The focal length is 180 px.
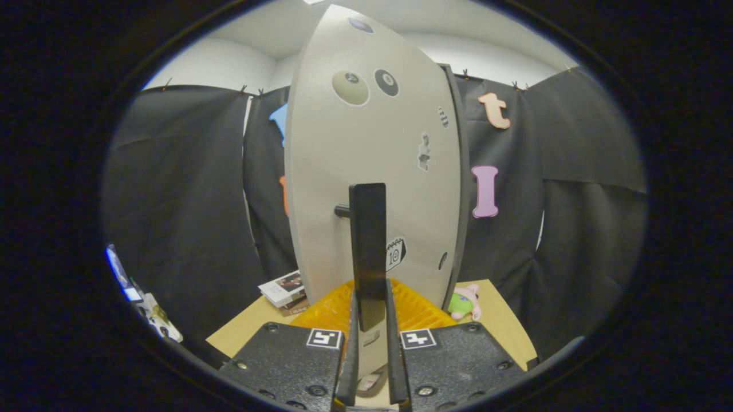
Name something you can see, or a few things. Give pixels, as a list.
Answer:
- door handle (368,246)
- shoe cabinet door (371,171)
- green plush toy (465,302)

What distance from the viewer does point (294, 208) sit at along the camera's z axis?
0.358 feet
